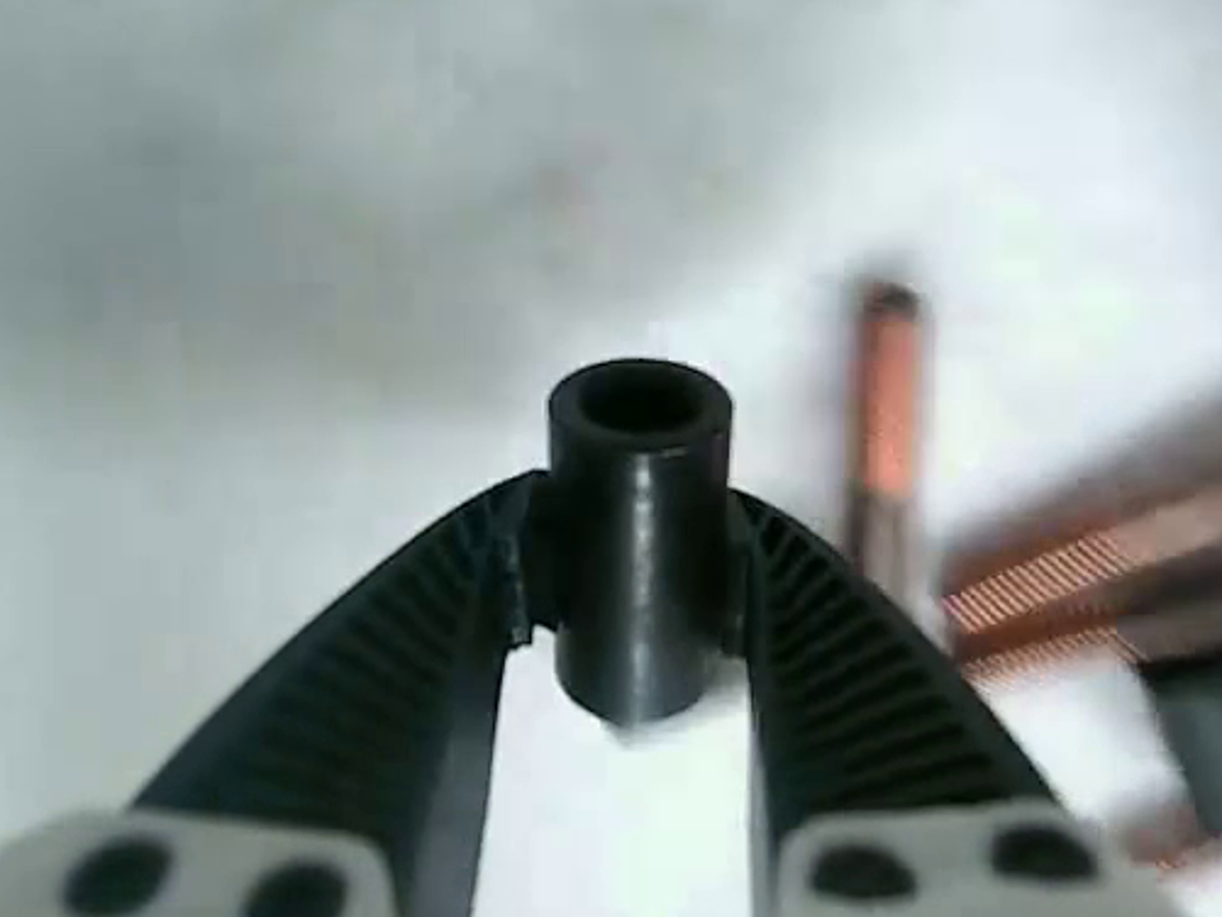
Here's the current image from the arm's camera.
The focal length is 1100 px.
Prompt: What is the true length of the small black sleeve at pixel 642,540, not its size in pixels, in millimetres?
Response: 44mm

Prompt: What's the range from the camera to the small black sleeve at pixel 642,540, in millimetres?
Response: 121mm

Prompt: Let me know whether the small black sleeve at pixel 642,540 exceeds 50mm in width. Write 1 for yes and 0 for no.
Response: 0

